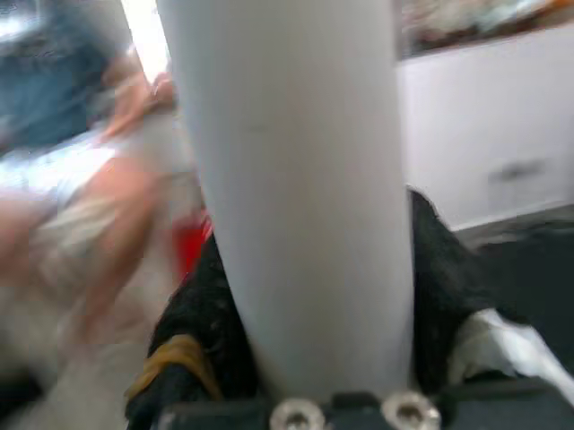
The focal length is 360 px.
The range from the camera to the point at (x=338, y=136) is 61 millimeters.
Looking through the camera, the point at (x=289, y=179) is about 60 millimeters away.
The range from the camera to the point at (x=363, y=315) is 55 millimeters.
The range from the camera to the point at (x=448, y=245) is 62 millimeters.
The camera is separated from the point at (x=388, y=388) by 61 millimeters.
